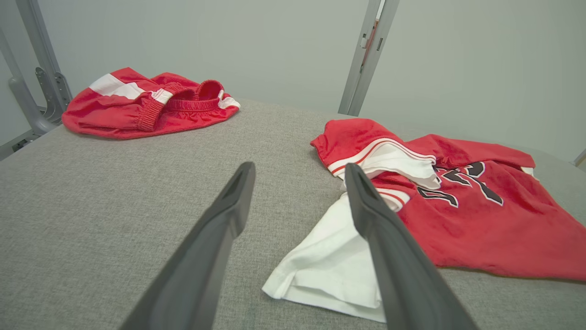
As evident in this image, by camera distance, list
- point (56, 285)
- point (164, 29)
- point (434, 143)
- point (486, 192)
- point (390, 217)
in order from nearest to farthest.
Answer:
point (390, 217)
point (56, 285)
point (486, 192)
point (434, 143)
point (164, 29)

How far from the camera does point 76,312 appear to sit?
0.459 feet

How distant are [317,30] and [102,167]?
0.62m

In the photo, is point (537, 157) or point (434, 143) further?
point (537, 157)

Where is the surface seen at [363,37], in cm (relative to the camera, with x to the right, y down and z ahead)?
(21.0, -35.1, 64.7)

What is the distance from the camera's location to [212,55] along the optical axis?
2.265 feet

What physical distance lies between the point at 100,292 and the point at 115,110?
0.24 m

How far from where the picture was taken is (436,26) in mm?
623

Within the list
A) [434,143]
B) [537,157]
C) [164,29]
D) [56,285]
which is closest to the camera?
[56,285]

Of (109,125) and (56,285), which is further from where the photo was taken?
(109,125)

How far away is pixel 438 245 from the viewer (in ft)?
0.68

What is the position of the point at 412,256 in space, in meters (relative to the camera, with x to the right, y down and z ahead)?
(0.034, 0.028, 0.062)

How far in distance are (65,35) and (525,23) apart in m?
1.40

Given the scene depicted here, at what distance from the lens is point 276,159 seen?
0.947 feet

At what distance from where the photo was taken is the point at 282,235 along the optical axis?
0.672 feet

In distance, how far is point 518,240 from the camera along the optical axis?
0.23 metres

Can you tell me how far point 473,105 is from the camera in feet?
2.44

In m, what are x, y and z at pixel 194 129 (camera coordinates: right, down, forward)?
(-0.140, -0.039, 0.319)

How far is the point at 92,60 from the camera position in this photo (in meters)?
0.71

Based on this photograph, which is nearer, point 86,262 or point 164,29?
point 86,262

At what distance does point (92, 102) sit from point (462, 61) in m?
0.92

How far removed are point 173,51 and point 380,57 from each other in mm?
640

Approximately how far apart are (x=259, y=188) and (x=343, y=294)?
12.8cm
